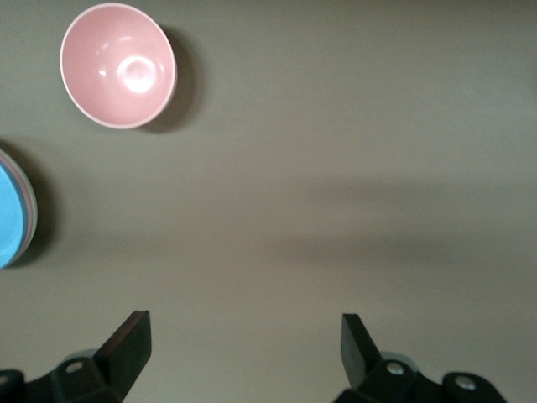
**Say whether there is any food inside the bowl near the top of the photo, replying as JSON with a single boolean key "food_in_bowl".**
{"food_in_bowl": false}

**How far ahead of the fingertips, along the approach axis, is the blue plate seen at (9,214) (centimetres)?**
28.6

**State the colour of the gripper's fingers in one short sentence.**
The gripper's fingers are black.

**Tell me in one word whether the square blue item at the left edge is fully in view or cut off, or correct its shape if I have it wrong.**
Round

